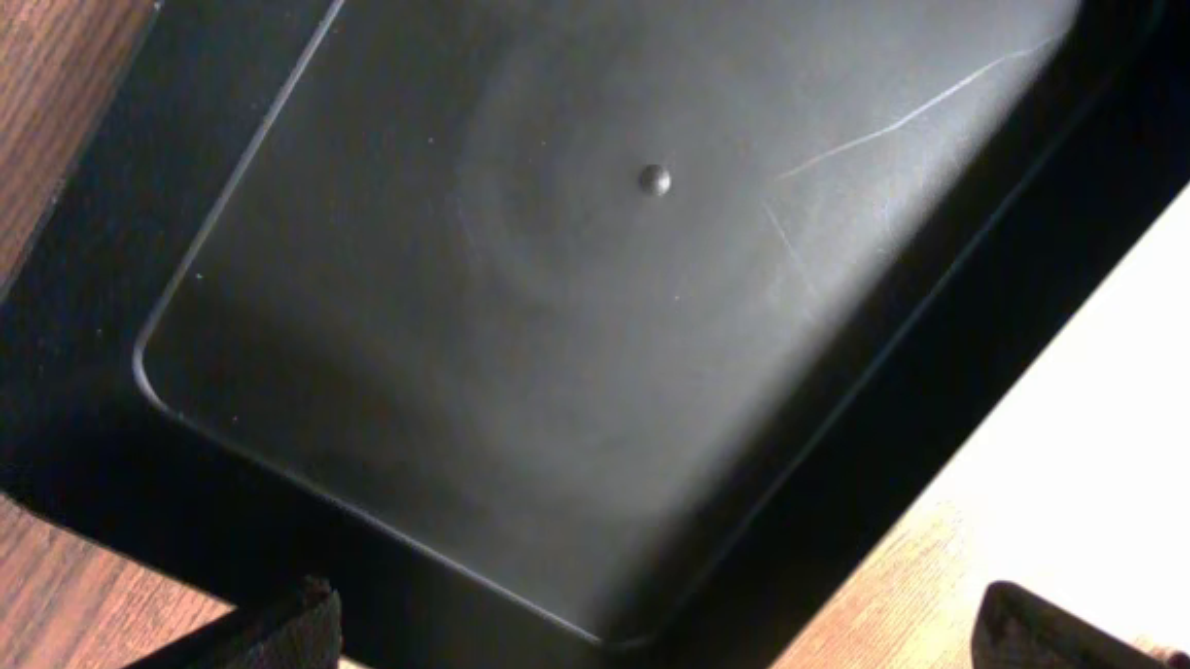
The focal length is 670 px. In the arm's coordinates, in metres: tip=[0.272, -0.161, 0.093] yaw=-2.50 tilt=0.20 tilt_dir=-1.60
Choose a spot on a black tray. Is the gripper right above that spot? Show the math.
Black tray: pixel (532, 301)
Spot straight below the gripper: (610, 397)
Offset right in the picture ≈ -0.020 m
Offset up in the picture ≈ 0.028 m
Picture right, in the arm's axes = (cos(yaw), sin(yaw)) = (cos(-2.50), sin(-2.50)) = (-0.801, -0.598)
Picture up, in the arm's axes = (-sin(yaw), cos(yaw)) = (0.598, -0.801)
Move = offset right × picture right + offset up × picture up = -0.020 × (-0.801, -0.598) + 0.028 × (0.598, -0.801) = (0.033, -0.010) m
Target = tip + move = (0.272, -0.161) + (0.033, -0.010) = (0.305, -0.171) m
Length of the move = √(0.033² + (-0.010)²) = 0.034 m
Lined up (within 0.02 m)? 0.034 ≥ 0.02, so no
